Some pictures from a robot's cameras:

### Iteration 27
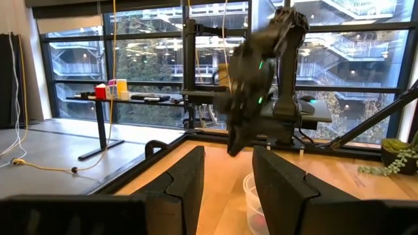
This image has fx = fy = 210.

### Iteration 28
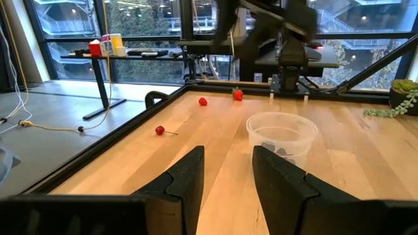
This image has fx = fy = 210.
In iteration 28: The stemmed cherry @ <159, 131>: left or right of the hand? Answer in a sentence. For the stemmed cherry @ <159, 131>, it's left.
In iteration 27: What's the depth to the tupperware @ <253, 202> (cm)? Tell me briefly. 31.9 cm, roughly.
